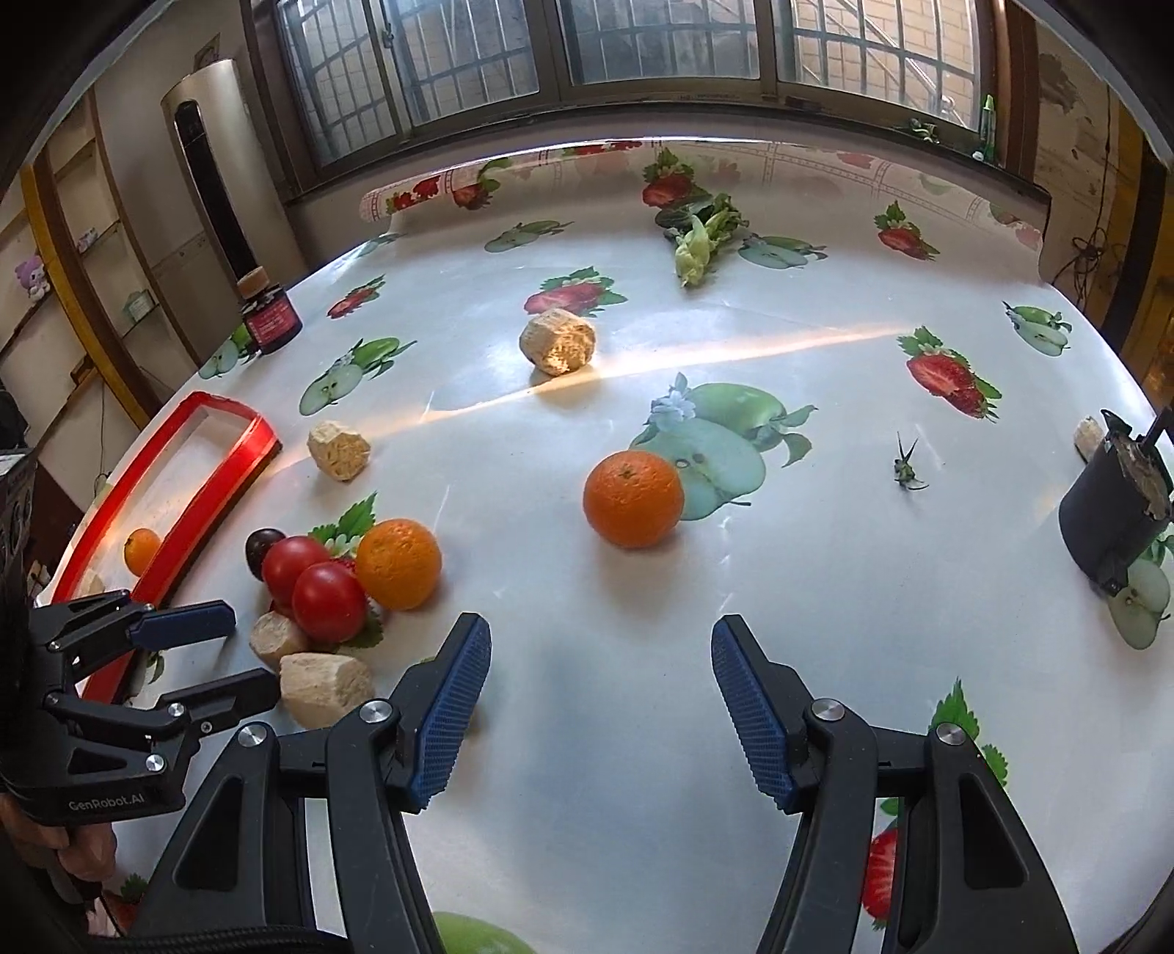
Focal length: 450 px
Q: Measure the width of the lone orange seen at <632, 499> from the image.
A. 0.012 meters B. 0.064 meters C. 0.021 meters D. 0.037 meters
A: D
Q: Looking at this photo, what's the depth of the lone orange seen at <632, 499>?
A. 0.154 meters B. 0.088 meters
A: A
